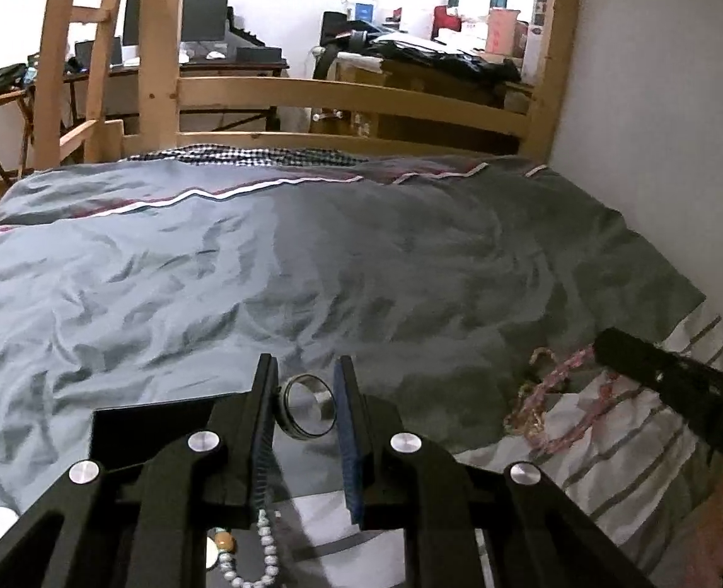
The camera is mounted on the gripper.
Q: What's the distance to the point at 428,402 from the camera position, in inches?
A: 14.7 inches
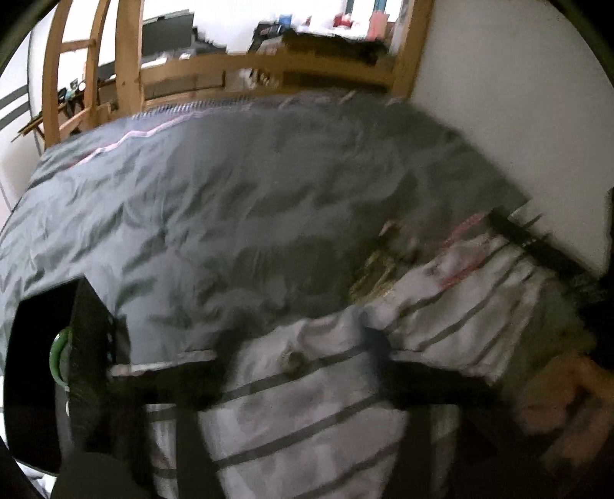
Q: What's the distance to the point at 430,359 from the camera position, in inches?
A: 7.9 inches
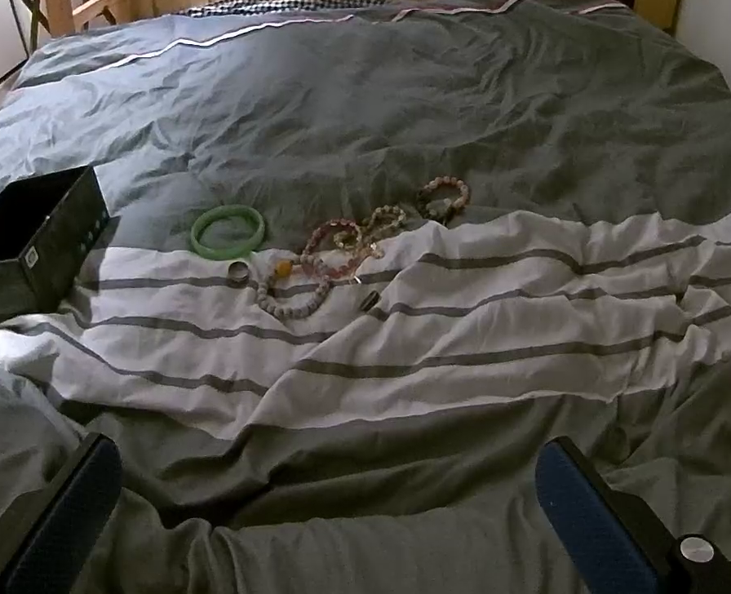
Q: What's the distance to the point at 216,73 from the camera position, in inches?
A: 26.6 inches
